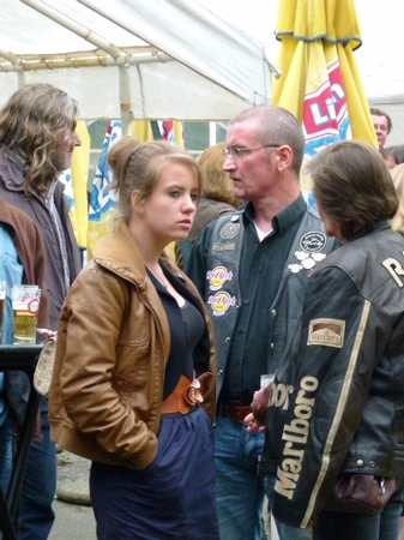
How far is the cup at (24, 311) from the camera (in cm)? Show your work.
Edges: (26, 285), (26, 345)
Actual size ≈ 15.3 cm
Apparent size = 345 − 285 = 60 px
Focal length ≈ 2750 px
Depth = focal length × actual size / apparent size = 2750 × 15.3 / 60 = 701.2 cm
